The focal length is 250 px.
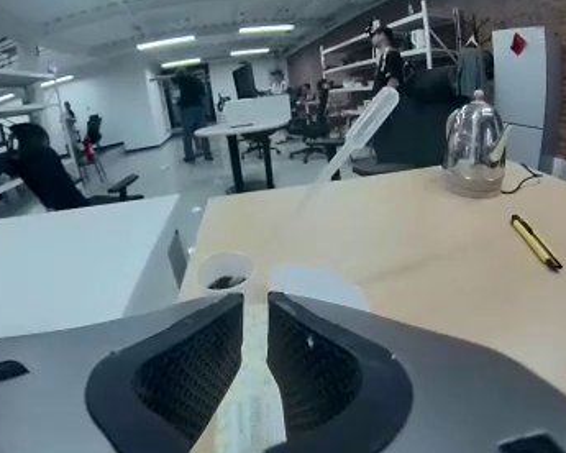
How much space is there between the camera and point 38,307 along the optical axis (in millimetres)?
277

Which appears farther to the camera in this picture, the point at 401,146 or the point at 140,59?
the point at 140,59

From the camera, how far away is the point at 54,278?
340mm

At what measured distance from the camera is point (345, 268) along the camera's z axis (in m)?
0.370

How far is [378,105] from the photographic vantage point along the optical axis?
0.197 meters

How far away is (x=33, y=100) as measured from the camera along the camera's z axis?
7.037 ft

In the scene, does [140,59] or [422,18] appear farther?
[140,59]

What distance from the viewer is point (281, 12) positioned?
3794 mm

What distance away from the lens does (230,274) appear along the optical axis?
0.297 m

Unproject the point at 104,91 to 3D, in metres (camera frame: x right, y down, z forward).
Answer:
(-3.840, -2.790, 3.961)

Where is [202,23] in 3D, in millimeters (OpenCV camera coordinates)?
(-1602, -4170, 3881)

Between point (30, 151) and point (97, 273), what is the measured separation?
1.061 meters

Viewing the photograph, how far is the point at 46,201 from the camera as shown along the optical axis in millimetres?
988

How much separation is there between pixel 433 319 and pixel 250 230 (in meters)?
0.332

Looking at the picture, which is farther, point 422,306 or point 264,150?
point 264,150

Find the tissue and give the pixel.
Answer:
(248, 406)

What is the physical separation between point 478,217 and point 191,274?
531mm

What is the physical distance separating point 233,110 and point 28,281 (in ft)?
7.220
